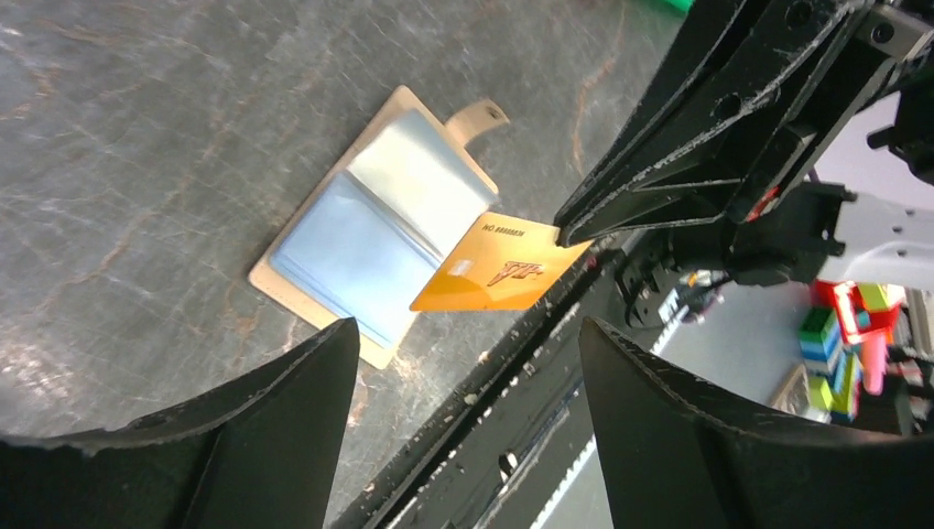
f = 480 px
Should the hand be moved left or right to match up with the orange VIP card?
right
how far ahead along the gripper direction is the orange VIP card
about 4.8 cm
